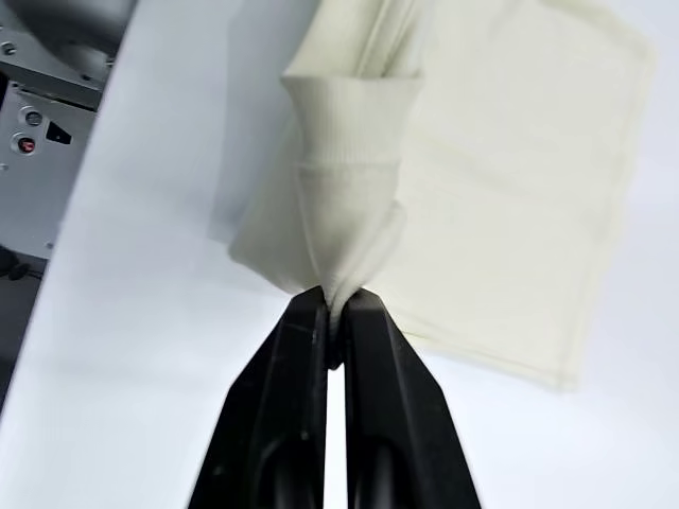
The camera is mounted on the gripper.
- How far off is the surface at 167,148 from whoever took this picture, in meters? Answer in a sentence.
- Along the camera's viewing axis, the surface at 167,148 is 0.178 meters out.
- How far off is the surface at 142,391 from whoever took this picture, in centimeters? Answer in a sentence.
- The surface at 142,391 sits 17.3 centimeters from the camera.
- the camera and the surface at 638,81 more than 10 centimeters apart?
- Yes
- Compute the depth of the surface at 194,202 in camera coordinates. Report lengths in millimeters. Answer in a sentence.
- Relative to the camera, the surface at 194,202 sits at a depth of 182 millimeters.
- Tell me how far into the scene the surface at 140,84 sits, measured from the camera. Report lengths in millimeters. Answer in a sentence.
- The z-distance from the camera to the surface at 140,84 is 172 millimeters.
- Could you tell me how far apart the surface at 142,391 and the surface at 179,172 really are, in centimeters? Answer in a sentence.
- The Euclidean distance from the surface at 142,391 to the surface at 179,172 measures 12.1 centimeters.
